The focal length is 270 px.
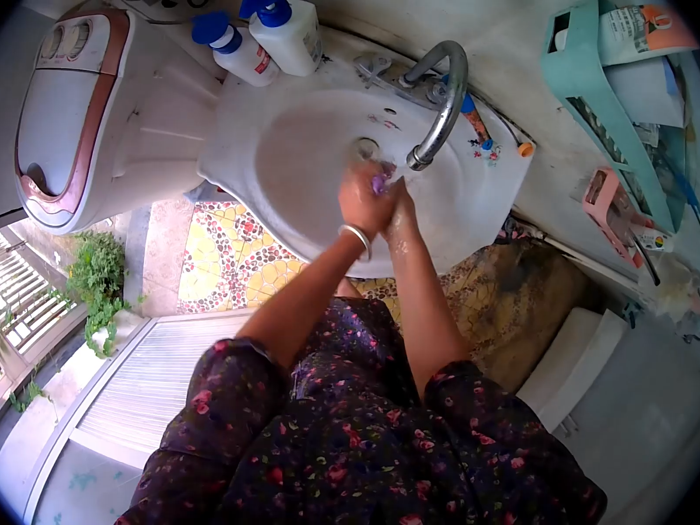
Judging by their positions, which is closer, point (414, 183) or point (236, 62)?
point (236, 62)

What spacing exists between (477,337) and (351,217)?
63.03 inches

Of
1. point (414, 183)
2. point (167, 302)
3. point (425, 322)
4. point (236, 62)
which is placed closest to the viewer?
point (236, 62)

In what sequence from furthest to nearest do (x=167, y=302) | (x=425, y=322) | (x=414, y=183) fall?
(x=167, y=302), (x=414, y=183), (x=425, y=322)

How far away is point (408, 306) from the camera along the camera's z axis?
15.29 inches

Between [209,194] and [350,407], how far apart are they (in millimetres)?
643

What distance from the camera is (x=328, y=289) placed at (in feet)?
1.177

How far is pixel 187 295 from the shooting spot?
127.7 centimetres

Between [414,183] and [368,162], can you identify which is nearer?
[368,162]

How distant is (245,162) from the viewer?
1.422 feet

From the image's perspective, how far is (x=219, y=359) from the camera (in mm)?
277

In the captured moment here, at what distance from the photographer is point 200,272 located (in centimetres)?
124.1

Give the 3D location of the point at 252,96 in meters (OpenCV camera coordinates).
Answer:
(-0.171, -0.292, 0.386)

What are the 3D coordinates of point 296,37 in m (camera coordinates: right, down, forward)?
(-0.059, -0.257, 0.222)

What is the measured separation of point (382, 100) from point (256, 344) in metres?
0.425

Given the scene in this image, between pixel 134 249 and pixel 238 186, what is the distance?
1.247 m

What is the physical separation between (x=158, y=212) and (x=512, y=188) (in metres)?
1.458

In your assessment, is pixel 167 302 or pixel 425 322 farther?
pixel 167 302

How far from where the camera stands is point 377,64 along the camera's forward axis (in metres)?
0.325

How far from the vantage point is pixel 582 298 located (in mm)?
1470

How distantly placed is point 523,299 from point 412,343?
1.590m

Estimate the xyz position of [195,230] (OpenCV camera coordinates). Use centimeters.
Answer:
(-75.8, -15.5, 116.5)

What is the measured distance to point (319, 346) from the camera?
69.2 cm
